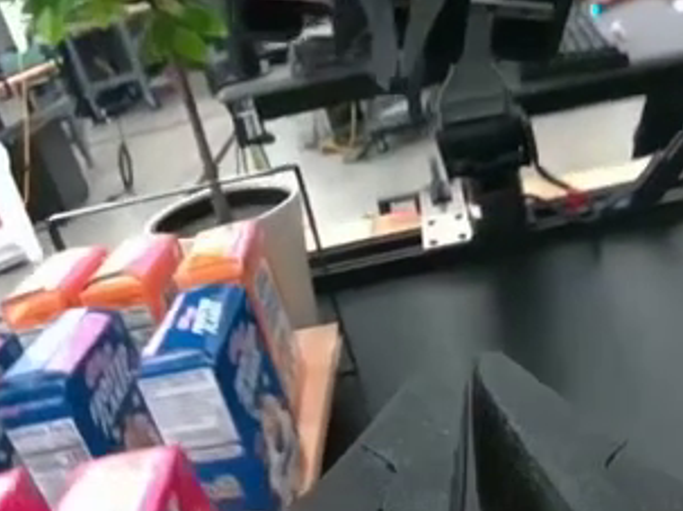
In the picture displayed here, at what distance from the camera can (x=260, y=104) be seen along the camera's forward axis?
1175 mm

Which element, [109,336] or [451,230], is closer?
[109,336]

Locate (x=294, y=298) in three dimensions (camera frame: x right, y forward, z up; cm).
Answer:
(-3.7, 60.4, -3.5)

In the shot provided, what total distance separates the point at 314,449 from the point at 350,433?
85 mm

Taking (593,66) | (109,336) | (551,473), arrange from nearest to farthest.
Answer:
(551,473)
(109,336)
(593,66)

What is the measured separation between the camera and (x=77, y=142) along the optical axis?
499.6cm

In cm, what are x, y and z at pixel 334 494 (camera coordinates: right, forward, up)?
(0.0, 6.4, -2.1)

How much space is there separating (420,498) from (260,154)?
1260 mm

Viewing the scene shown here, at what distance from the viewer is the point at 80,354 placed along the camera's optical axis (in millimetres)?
362

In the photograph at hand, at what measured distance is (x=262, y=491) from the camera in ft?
1.172

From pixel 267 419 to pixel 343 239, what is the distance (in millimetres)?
496

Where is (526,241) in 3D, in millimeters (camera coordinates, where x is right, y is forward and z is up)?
(187, 723, 14)

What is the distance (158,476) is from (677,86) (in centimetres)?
99.1

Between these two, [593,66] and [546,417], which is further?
[593,66]

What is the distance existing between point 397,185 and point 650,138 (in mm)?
1986

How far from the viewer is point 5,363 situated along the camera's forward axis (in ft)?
1.349

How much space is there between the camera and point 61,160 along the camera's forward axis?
4456 mm

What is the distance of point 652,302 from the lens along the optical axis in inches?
22.39

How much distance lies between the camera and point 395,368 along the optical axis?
0.588 meters

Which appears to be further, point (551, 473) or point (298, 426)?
point (298, 426)

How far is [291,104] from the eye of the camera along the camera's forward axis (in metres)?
1.161

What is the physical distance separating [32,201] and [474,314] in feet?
13.379

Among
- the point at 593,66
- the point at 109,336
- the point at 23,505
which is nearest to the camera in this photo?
the point at 23,505
